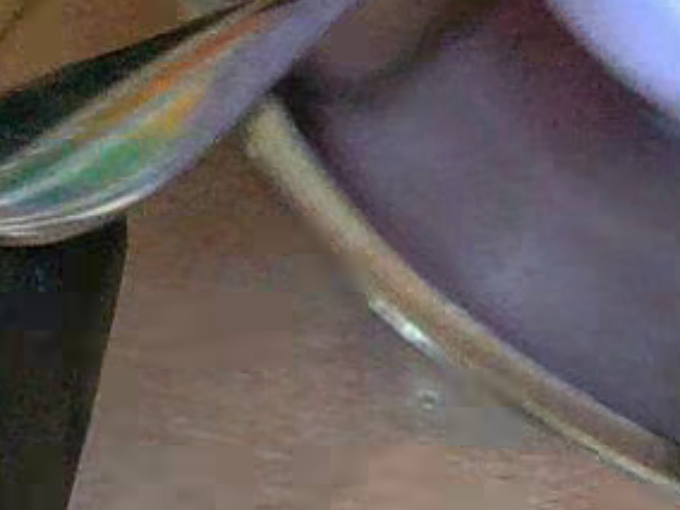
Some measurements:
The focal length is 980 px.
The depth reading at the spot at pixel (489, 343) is 10 cm.
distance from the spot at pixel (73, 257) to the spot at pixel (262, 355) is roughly 5 cm
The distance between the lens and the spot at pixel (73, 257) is 8 cm.
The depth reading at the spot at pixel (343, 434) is 13 cm.
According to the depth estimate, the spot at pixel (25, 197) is 8 cm from the camera.
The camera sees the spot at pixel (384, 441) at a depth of 13 cm.
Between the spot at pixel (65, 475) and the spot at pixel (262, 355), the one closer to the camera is the spot at pixel (65, 475).
